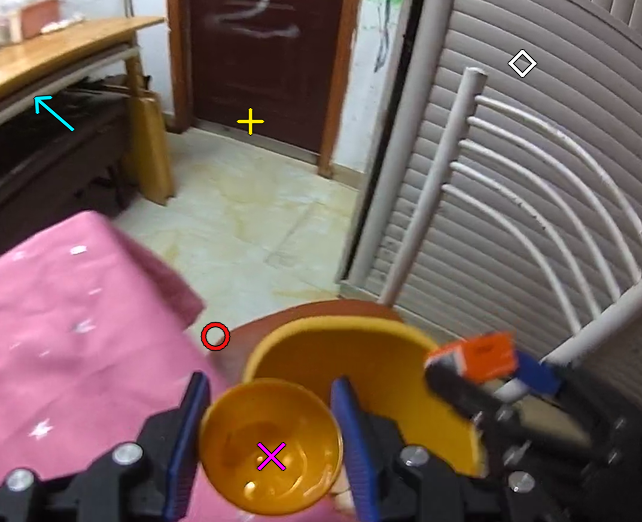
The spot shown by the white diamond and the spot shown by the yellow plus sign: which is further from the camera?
The spot shown by the yellow plus sign is more distant.
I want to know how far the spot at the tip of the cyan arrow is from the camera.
It's 0.670 m away.
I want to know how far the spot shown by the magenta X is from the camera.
0.101 m or so.
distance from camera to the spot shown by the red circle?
1.037 m from the camera.
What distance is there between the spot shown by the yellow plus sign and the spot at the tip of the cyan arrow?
Around 1.140 m.
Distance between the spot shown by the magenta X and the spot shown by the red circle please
approx 0.994 m
